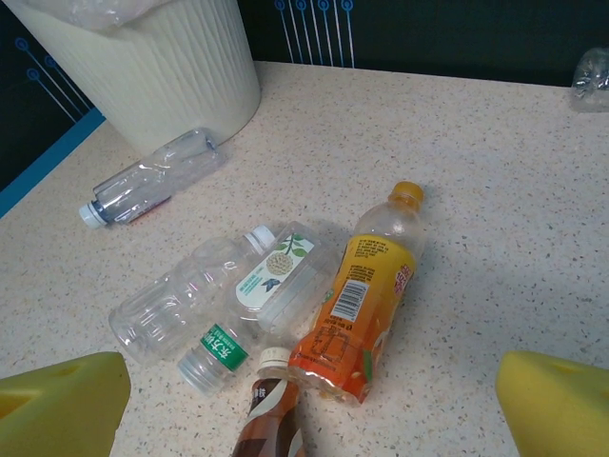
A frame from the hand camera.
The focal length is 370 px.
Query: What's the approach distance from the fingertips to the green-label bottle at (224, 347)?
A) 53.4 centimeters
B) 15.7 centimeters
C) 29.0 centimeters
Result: B) 15.7 centimeters
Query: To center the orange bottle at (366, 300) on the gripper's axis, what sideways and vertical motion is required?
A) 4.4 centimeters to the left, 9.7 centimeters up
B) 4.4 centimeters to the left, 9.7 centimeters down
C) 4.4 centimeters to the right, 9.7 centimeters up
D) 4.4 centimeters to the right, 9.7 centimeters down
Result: D) 4.4 centimeters to the right, 9.7 centimeters down
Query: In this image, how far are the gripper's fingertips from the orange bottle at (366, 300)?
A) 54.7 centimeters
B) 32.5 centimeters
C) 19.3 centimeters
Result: C) 19.3 centimeters
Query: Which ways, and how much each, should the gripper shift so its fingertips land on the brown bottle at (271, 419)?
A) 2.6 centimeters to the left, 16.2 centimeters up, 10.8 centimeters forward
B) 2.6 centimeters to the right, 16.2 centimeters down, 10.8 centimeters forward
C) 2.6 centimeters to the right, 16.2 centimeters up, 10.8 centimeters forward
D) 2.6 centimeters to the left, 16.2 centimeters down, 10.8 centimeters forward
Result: D) 2.6 centimeters to the left, 16.2 centimeters down, 10.8 centimeters forward
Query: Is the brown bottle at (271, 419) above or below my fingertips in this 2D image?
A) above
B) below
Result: B) below
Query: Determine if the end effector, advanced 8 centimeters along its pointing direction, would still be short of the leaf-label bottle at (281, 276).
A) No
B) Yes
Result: B) Yes
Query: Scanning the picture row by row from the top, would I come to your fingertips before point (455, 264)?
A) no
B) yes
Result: A) no
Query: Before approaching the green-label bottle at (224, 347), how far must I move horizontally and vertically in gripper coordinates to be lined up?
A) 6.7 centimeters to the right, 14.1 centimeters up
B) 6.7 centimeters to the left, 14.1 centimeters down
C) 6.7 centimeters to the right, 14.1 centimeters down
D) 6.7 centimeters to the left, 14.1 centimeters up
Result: B) 6.7 centimeters to the left, 14.1 centimeters down
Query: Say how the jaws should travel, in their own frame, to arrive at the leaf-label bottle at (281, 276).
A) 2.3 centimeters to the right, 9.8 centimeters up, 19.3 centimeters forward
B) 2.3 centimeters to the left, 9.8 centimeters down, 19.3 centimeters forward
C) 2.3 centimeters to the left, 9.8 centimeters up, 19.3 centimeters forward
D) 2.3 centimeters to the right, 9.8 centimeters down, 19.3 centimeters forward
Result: B) 2.3 centimeters to the left, 9.8 centimeters down, 19.3 centimeters forward
